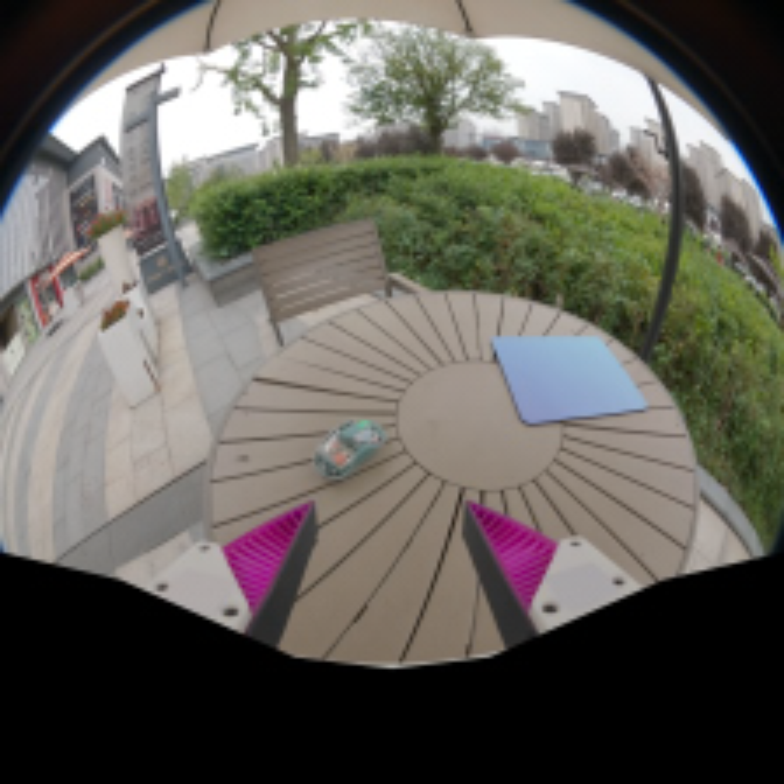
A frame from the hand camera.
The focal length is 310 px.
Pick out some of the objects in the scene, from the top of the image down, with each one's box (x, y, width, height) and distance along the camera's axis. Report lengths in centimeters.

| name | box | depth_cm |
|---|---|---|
| green tree | [164, 158, 32, 66] | 312.1 |
| brown wooden chair | [252, 220, 140, 126] | 105.4 |
| white planter | [122, 284, 39, 76] | 203.0 |
| blue mouse pad | [494, 336, 154, 88] | 45.9 |
| green toy car | [315, 420, 70, 60] | 36.9 |

